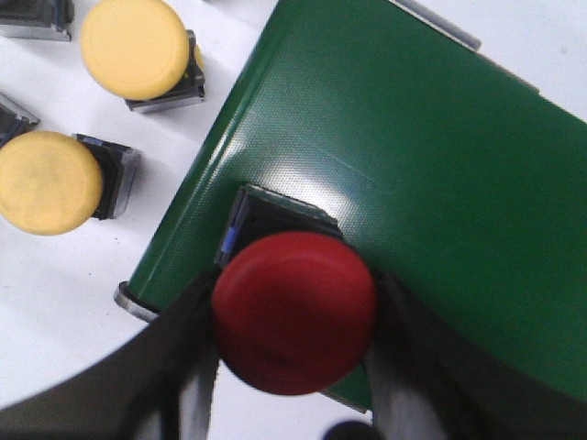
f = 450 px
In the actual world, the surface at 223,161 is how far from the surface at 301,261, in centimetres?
Just about 8.1 centimetres.
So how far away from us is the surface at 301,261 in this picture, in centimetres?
About 10.5 centimetres.
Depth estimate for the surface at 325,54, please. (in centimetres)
The depth is 17.6 centimetres.
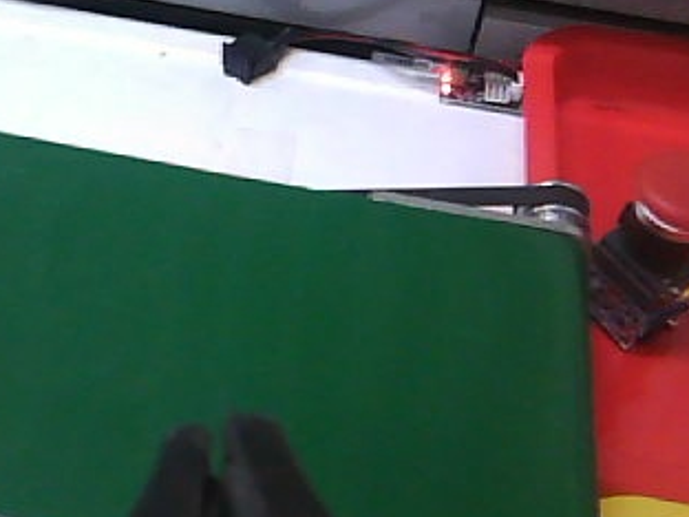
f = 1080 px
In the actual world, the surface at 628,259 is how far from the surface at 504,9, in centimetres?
Just about 16.2 centimetres.
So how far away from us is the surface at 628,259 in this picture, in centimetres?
About 43.4 centimetres.
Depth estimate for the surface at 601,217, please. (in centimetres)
The depth is 50.5 centimetres.
